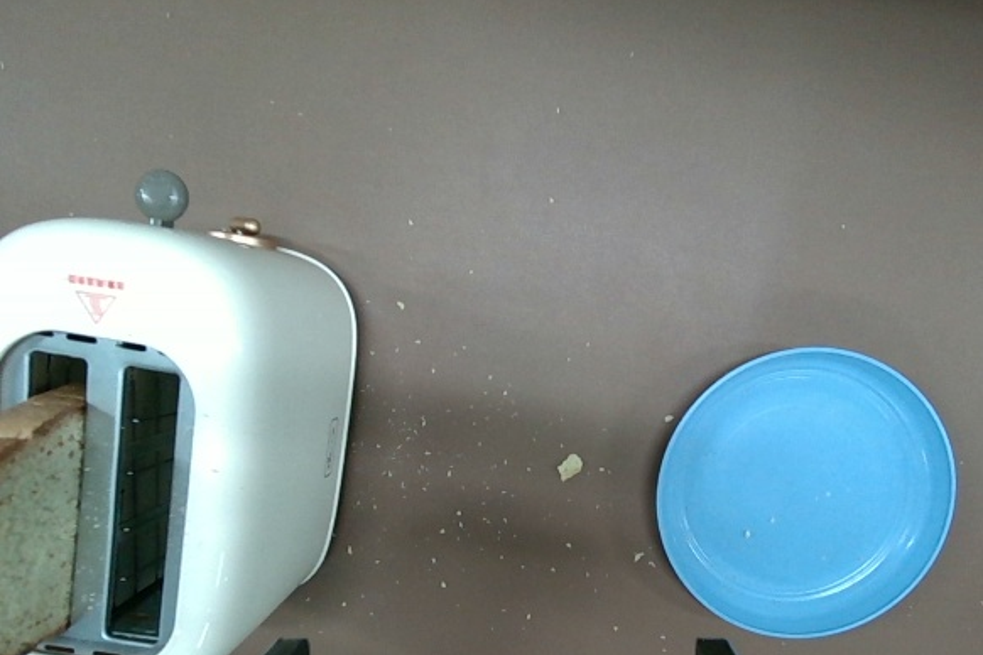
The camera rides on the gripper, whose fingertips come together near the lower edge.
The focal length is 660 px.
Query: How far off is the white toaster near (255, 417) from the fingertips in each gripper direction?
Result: Left 12.2cm, up 4.5cm and forward 13.7cm
